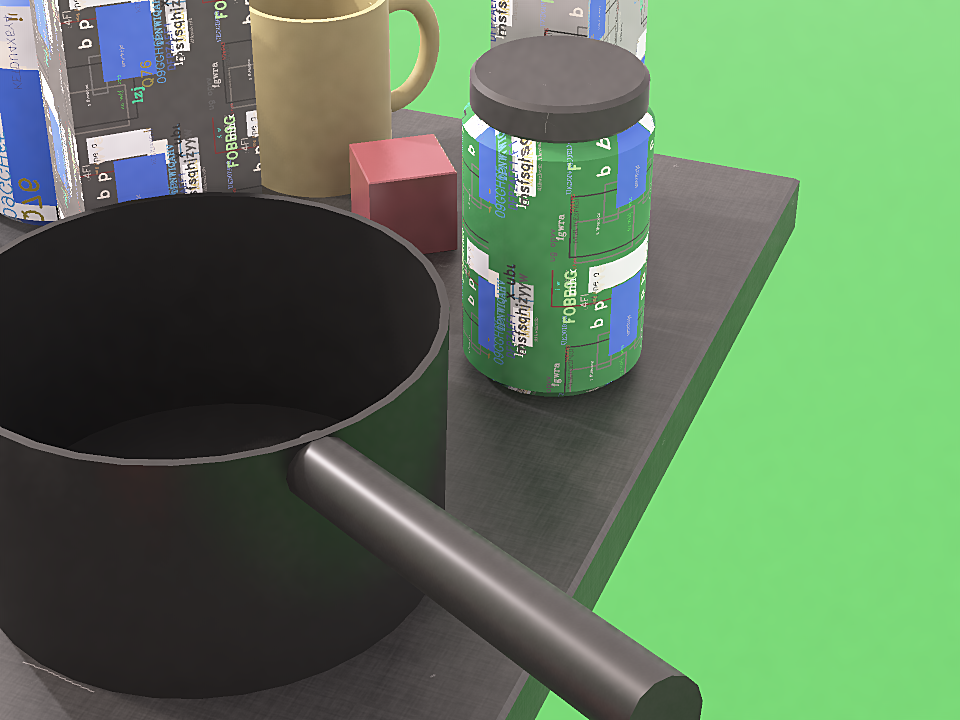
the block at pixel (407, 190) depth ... 81.0 cm
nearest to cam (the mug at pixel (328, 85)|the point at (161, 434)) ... the point at (161, 434)
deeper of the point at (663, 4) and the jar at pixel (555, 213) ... the point at (663, 4)
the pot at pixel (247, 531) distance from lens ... 55.6 cm
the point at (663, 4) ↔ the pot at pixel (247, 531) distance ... 271.3 cm
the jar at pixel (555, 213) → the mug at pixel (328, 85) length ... 20.2 cm
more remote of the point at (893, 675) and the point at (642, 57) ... the point at (893, 675)
